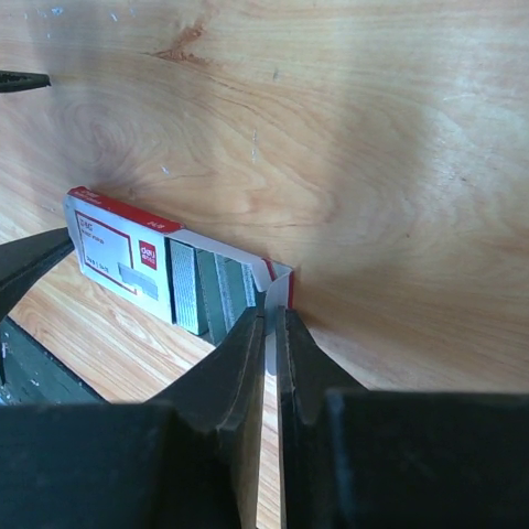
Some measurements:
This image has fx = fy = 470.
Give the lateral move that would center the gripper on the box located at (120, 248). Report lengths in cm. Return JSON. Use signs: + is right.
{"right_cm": -5.4}
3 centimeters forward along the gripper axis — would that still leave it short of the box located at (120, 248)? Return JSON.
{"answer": true}
